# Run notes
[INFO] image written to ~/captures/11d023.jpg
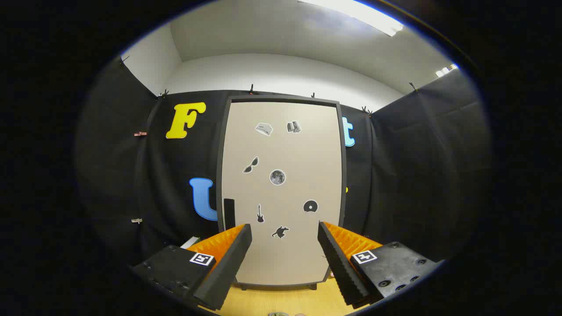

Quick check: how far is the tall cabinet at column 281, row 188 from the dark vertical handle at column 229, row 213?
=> Roughly 6.6 inches in a straight line.
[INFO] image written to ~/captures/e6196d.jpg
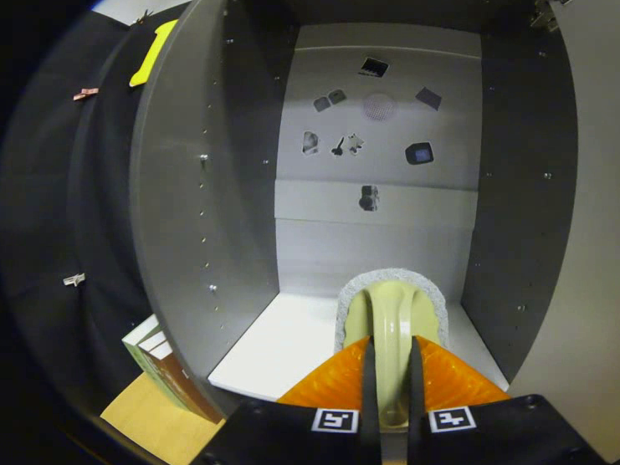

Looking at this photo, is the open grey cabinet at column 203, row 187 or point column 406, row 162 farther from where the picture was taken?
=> Probably point column 406, row 162.
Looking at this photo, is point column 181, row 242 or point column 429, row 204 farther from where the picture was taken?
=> That's point column 429, row 204.
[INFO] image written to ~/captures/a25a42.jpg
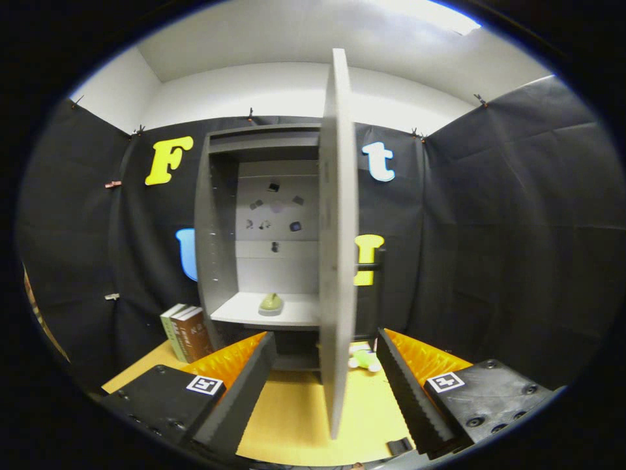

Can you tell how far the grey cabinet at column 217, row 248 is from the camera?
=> The grey cabinet at column 217, row 248 sits about 25.0 inches away.
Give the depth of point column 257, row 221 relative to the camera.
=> The camera is 31.7 inches from point column 257, row 221.
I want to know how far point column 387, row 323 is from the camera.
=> Point column 387, row 323 sits about 42.7 inches away.
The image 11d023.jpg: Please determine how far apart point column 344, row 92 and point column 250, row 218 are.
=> Roughly 62.0 inches.
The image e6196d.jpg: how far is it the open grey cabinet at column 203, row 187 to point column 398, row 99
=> About 13.0 inches.
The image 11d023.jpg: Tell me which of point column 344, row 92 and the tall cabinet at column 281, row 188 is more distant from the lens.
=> Point column 344, row 92, by depth.
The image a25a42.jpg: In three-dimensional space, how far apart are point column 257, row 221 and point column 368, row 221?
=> 22.2 inches
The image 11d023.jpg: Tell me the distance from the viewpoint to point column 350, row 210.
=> It's 40.2 inches away.
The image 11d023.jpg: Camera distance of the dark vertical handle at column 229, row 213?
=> Around 14.0 inches.
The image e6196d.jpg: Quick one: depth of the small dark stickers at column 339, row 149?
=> 16.8 inches from the camera.
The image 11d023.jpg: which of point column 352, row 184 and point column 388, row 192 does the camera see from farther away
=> Point column 352, row 184 is the farther one.
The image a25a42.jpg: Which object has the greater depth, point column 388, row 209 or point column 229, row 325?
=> That's point column 388, row 209.
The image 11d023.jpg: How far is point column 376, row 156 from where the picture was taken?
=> 39.3 inches, roughly.
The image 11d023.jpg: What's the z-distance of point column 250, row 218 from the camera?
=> Point column 250, row 218 sits about 14.2 inches away.
